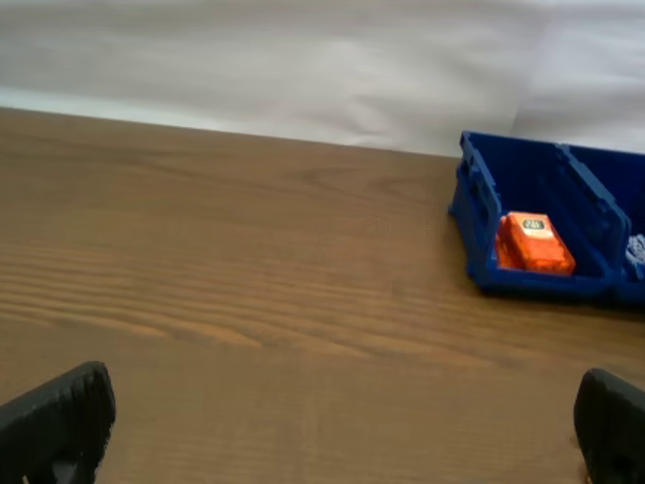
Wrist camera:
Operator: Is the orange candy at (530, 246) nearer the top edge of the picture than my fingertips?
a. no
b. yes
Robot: b
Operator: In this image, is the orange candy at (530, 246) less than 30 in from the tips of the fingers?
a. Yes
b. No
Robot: a
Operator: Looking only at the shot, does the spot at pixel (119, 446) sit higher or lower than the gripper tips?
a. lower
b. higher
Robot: a
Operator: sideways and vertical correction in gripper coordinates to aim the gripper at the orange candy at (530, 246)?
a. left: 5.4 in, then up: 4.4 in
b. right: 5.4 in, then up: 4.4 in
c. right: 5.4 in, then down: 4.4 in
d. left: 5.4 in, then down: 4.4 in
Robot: c
